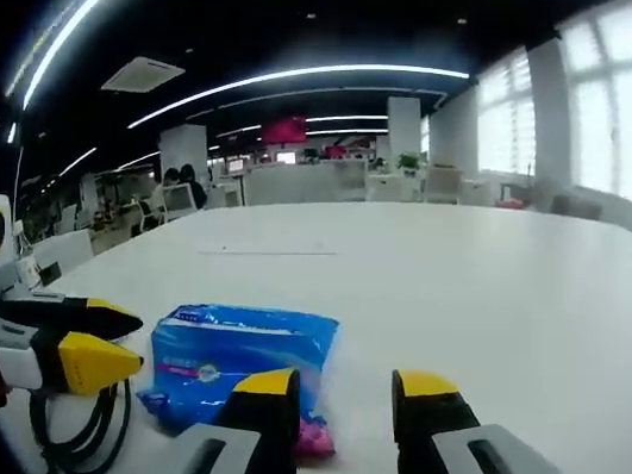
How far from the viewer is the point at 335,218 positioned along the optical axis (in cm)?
71.0

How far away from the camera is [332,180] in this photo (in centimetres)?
135.5

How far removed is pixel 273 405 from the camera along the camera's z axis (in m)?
0.069

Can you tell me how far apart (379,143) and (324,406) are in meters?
5.834

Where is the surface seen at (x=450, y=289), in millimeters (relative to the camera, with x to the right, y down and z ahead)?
(166, 64, 278)

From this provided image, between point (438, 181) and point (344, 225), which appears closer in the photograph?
point (344, 225)

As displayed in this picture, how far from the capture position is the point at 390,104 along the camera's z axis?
196.55 inches

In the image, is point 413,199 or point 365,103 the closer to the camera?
point 413,199

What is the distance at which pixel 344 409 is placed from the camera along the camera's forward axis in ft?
0.456

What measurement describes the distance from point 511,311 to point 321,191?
121.5cm

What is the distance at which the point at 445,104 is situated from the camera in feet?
15.744

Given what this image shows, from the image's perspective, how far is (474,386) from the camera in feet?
0.444

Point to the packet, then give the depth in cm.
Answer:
(237, 353), 14.4 cm

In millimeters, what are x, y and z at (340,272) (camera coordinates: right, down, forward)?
(36, 50, 357)

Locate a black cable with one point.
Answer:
[74,428]

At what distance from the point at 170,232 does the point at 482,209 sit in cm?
112.9

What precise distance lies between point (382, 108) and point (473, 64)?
2.527 m

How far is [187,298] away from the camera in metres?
0.305

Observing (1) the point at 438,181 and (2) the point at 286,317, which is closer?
(2) the point at 286,317
